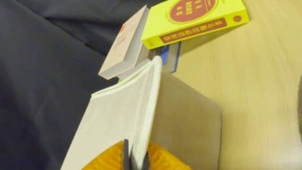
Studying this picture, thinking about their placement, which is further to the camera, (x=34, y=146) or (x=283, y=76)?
(x=34, y=146)

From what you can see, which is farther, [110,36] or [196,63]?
[110,36]

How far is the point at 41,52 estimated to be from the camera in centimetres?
88.1

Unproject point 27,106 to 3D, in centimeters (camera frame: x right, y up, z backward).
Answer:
(-64.7, -15.4, -81.0)

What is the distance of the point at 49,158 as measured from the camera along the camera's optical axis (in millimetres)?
832

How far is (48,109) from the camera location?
86.9 cm

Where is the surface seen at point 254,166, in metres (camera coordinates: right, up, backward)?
(0.142, -0.135, -0.198)

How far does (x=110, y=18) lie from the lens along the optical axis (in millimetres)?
874

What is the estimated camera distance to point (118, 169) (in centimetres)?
10.5

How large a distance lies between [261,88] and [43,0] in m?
1.131

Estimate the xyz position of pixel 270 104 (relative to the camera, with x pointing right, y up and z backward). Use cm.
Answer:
(17.9, -4.1, -23.1)

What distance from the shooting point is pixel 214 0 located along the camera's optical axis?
15.10 inches

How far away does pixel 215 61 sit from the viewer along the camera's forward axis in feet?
1.213

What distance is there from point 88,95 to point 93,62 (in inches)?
9.04

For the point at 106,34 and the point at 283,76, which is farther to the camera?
the point at 106,34

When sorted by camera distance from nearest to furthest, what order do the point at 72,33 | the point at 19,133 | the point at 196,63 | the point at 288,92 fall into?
the point at 288,92 < the point at 196,63 < the point at 19,133 < the point at 72,33

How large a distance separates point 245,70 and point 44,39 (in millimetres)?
1015

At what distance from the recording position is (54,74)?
2.984ft

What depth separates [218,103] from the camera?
0.311 m

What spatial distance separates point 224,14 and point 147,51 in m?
0.239

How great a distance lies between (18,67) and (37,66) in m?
0.110

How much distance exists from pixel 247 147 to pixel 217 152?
4.6cm

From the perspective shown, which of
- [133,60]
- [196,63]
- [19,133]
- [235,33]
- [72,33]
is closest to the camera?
[235,33]
